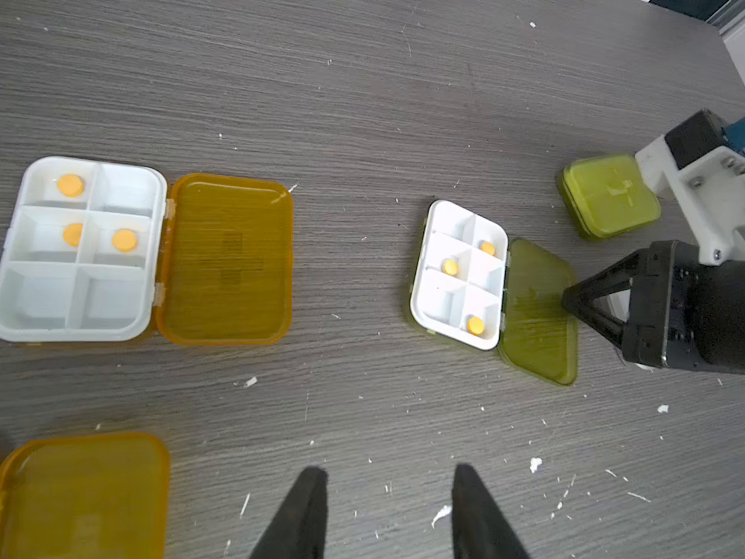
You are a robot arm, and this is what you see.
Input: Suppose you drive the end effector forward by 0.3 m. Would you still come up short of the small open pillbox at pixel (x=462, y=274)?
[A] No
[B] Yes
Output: A
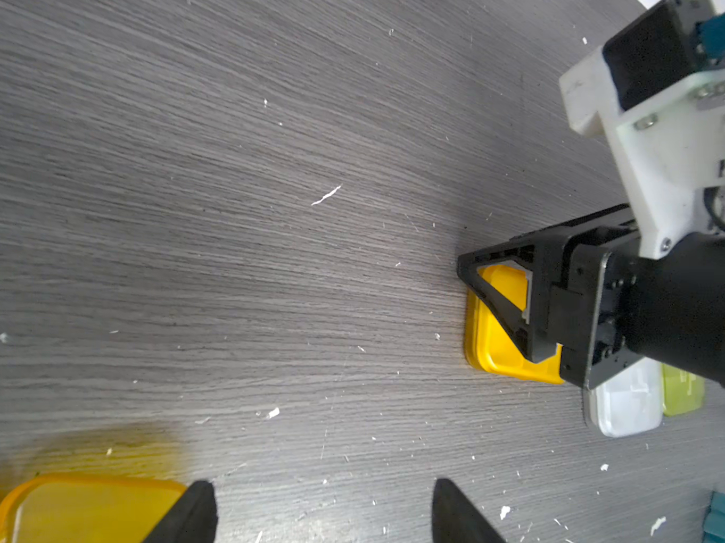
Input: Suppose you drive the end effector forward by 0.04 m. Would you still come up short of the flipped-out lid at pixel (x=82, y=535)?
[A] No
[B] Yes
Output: A
